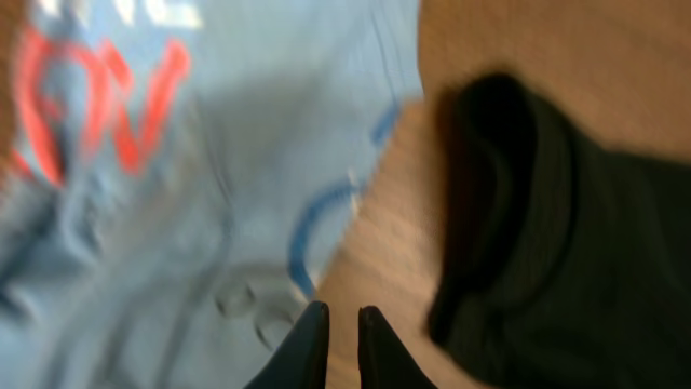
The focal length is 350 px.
Work out how far the surface at (651, 72) is from the surface at (419, 184).
(A) 13.3 cm (B) 19.6 cm
Answer: (A)
Estimate depth: the surface at (651, 72).
(A) 24.6 cm (B) 12.3 cm (C) 8.7 cm (D) 17.4 cm
Answer: (D)
Give me the range from the camera to the surface at (184, 347).
(A) 6.9 cm (B) 14.4 cm
Answer: (B)
Compute the depth of the surface at (368, 286) in camera coordinates.
(A) 28.3 cm (B) 15.4 cm
Answer: (B)
